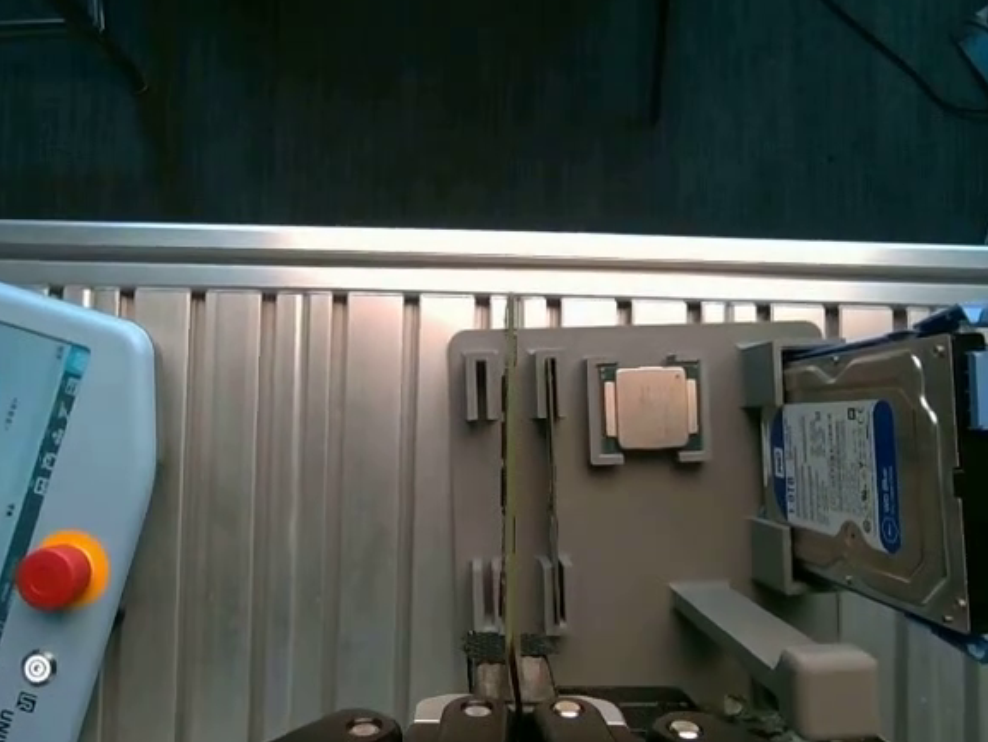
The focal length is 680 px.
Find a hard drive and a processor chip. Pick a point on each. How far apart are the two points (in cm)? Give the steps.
Hard drive: at (863, 487), depth: about 27.1 cm
Processor chip: at (648, 406), depth: about 35.6 cm
Difference across the image: about 7.3 cm
Depth difference = 35.6 - 27.1 = 8.5 cm
Total distance = sqrt(difference across the image^2 + depth difference^2) = sqrt(7.3^2 + 8.5^2) = 11.2 cm
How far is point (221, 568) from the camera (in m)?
0.368
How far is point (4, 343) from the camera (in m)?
0.335
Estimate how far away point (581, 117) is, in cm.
124.4
